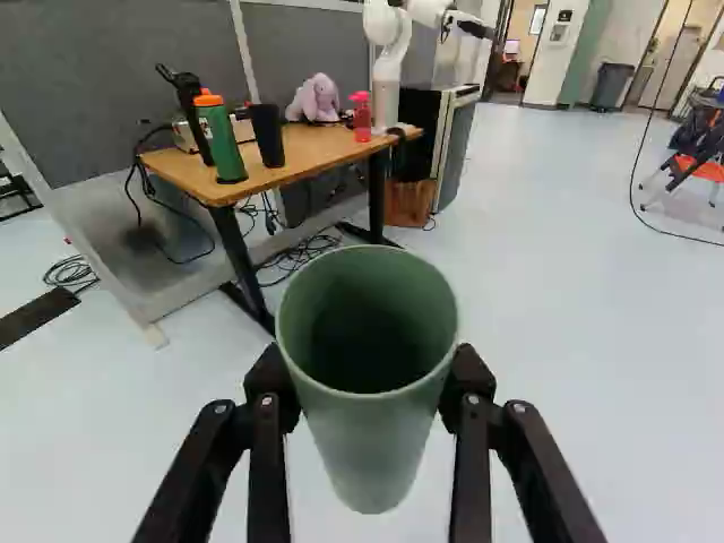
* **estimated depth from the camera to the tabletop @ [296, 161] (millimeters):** 929
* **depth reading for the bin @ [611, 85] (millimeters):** 5722
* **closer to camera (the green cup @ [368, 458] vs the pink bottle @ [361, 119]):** green cup
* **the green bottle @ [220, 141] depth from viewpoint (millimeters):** 710
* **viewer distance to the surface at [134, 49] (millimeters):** 860
